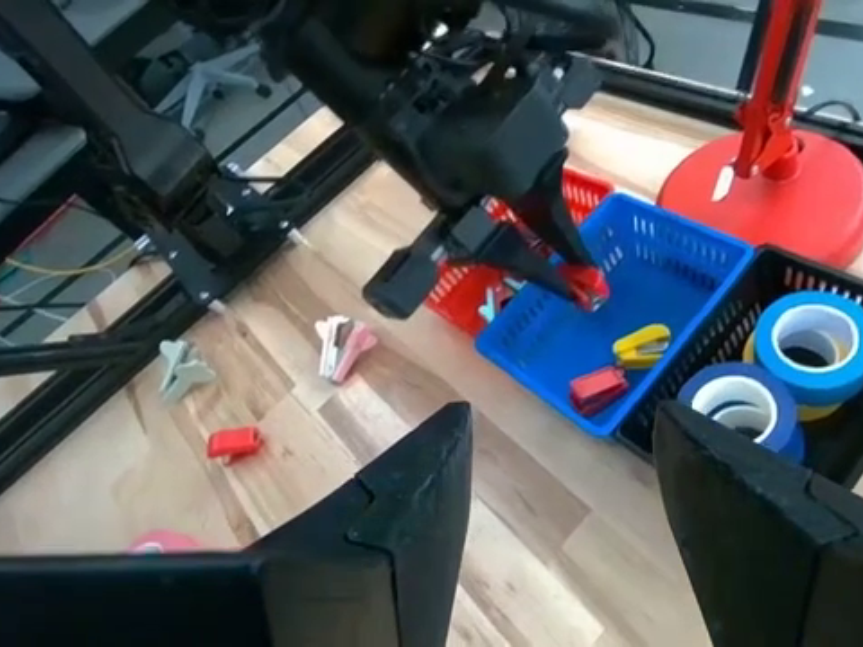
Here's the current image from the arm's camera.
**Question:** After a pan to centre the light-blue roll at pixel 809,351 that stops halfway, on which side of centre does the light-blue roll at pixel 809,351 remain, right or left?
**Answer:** right

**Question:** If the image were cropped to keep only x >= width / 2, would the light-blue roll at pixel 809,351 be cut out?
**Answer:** no

